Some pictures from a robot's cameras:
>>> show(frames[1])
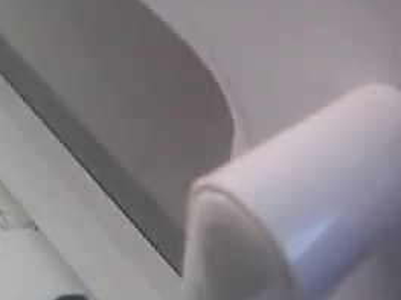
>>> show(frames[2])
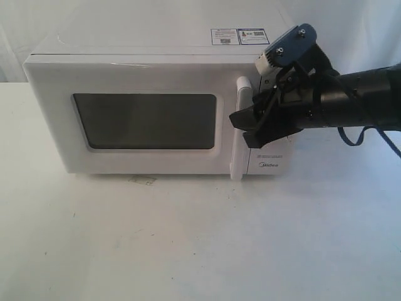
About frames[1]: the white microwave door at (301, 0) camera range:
11.9 cm
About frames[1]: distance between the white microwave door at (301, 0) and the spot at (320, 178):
3.6 cm
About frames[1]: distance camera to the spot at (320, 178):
9.6 cm
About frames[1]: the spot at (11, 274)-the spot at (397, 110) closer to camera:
the spot at (397, 110)
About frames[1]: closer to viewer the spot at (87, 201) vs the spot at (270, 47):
the spot at (270, 47)
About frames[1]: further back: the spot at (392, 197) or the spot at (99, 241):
the spot at (99, 241)
